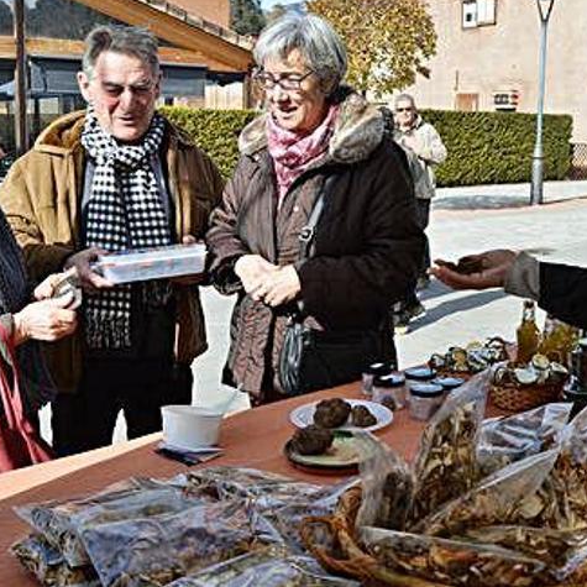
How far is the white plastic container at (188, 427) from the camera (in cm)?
190.3
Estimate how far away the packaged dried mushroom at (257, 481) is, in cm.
153.5
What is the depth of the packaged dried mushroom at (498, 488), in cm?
114.2
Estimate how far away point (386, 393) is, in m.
2.209
